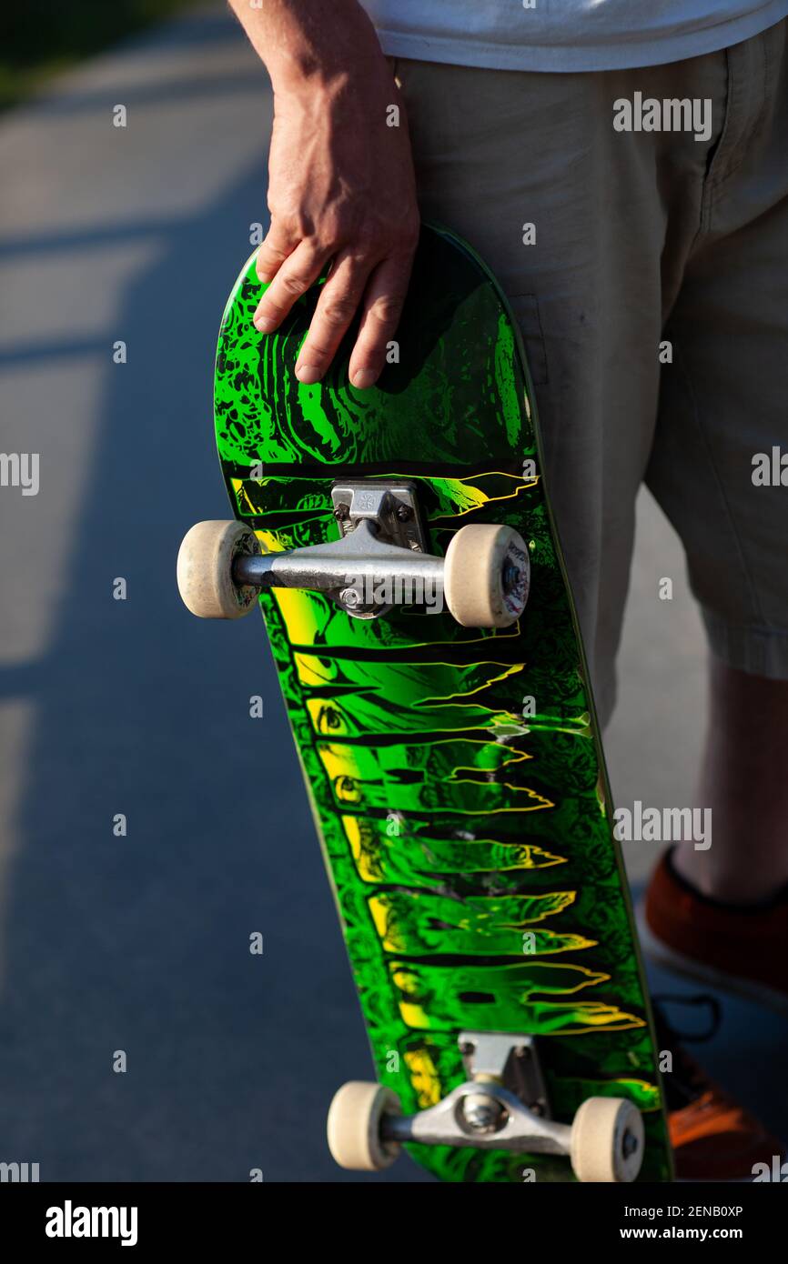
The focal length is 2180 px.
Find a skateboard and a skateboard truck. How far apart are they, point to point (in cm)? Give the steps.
Skateboard: pixel (443, 735), depth ≈ 136.7 cm
Skateboard truck: pixel (362, 563), depth ≈ 125.3 cm
Gap in the image plane ≈ 11.5 cm
Depth gap = 136.7 − 125.3 = 11.4 cm
Distance = √(gap in the image plane² + depth gap²) = √(11.5² + 11.4²) = 16.2 cm
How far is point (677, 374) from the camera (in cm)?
143.1
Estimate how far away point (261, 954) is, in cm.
178.9
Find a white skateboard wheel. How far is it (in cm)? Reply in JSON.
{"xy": [486, 576], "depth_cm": 121.4}
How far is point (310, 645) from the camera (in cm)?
137.7
